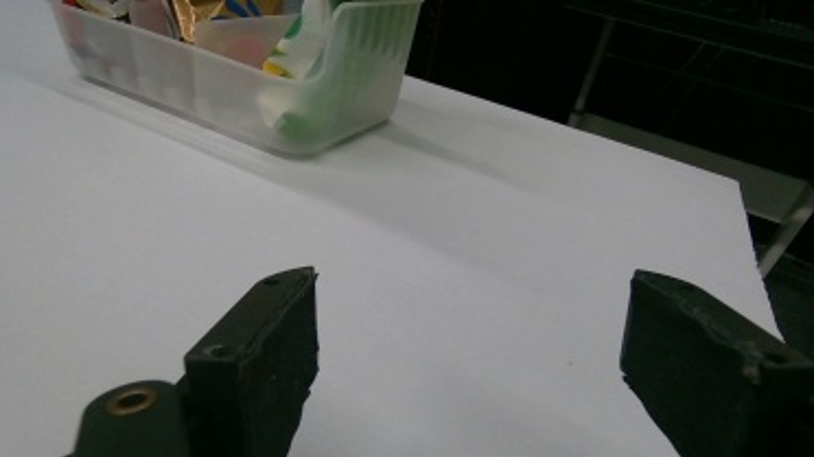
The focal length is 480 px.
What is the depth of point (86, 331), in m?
0.167
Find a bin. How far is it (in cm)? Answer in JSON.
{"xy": [235, 75], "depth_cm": 27.9}
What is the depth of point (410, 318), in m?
0.199
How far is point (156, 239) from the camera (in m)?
0.214
